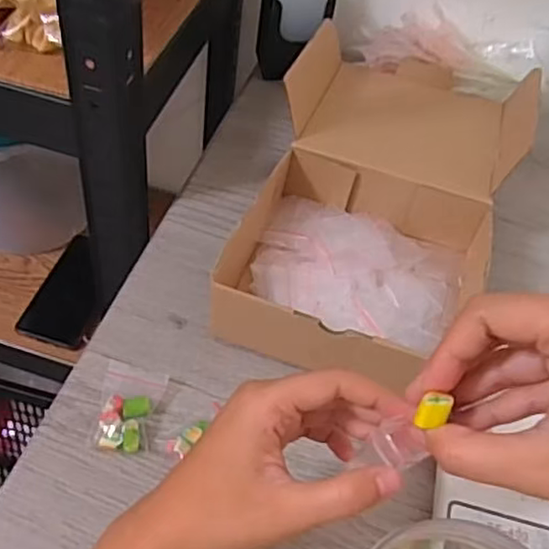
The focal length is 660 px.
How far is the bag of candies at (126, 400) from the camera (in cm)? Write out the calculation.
Endpoints: (139, 368), (115, 450)
True size ≈ 5.3 cm
Size in pixels = √((139 - 115)² + (450 - 368)²) = 85 px
Depth = focal length · true size / size in pixels = 660 · 5.3 / 85 = 41.2 cm
